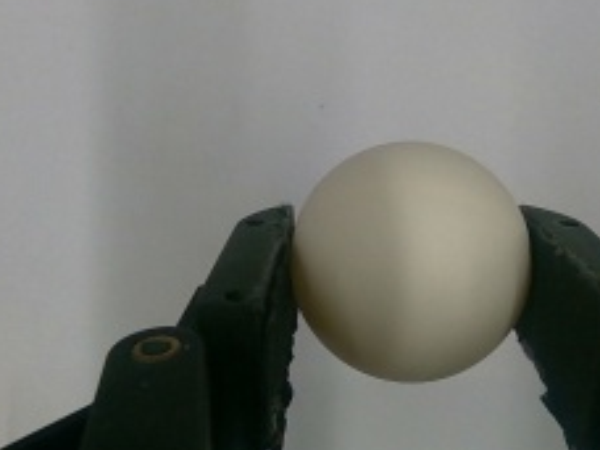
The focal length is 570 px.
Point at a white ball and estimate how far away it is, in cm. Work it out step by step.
Location: (411, 240)
Edge pixels: (293, 261), (527, 261)
Span in the image = 527 - 293 = 234 px
Real span ≈ 3.3 cm
Distance from the camera = focal length × real span / span in the image = 570 × 3.3 / 234 = 8.0 cm
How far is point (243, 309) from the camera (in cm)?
6.5
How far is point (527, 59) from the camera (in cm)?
25.1
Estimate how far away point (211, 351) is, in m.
0.066
